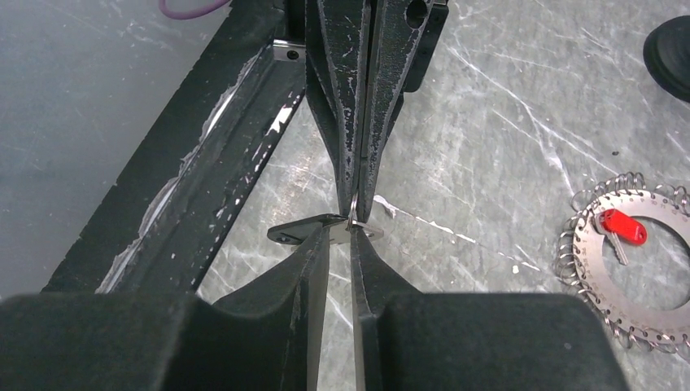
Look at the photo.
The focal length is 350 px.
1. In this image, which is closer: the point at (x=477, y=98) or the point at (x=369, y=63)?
Looks like the point at (x=369, y=63).
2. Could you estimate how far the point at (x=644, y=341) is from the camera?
305 mm from the camera.
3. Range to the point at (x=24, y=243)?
Estimated at 313 mm.
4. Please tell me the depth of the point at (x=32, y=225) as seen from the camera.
About 318 mm.
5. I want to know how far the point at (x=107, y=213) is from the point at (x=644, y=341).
The distance is about 493 mm.
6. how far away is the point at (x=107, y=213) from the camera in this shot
323 mm, roughly.
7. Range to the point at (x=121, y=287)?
Maybe 306 mm.
